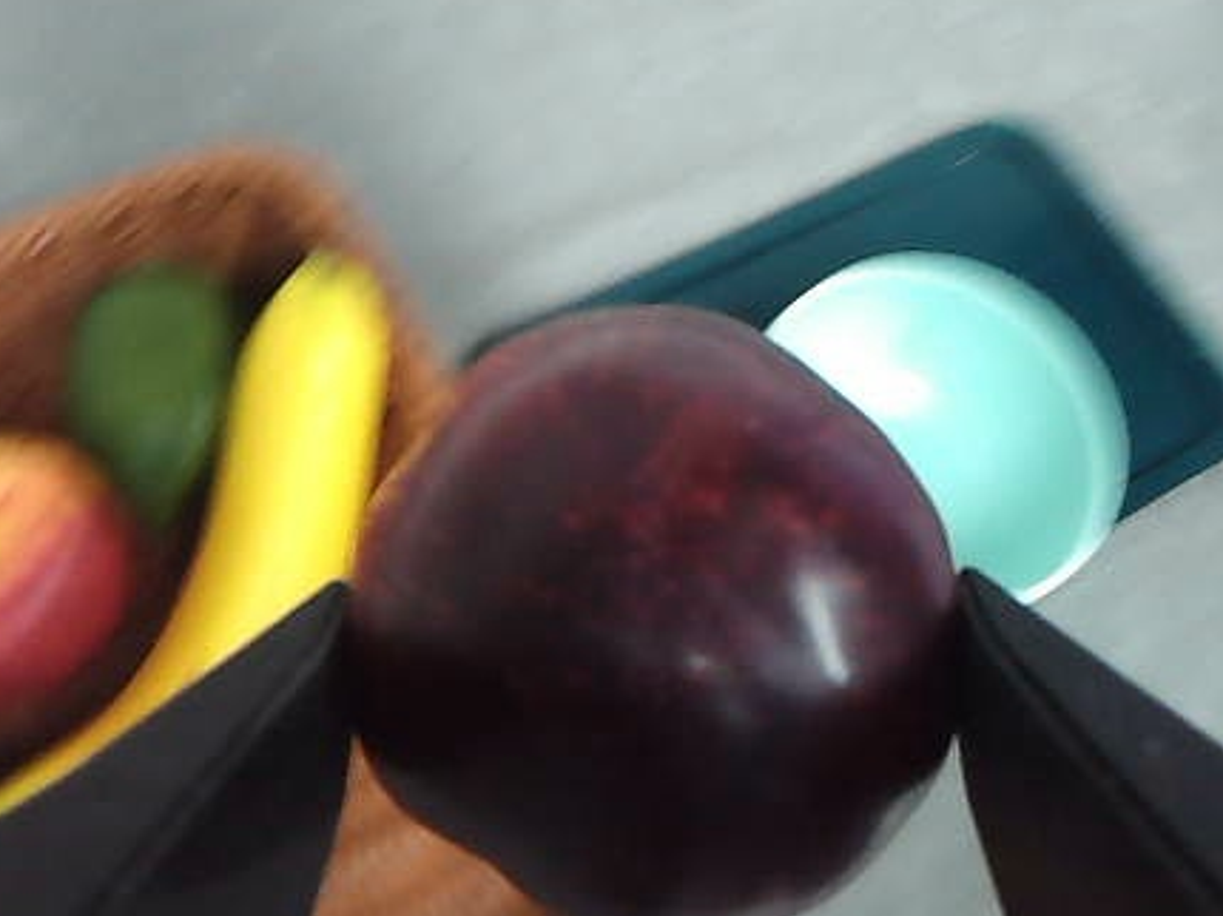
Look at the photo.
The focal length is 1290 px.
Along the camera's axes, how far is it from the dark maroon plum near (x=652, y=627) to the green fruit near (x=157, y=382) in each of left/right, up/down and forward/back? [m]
0.148 left, 0.002 up, 0.282 forward
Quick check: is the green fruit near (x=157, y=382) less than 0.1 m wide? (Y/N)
Y
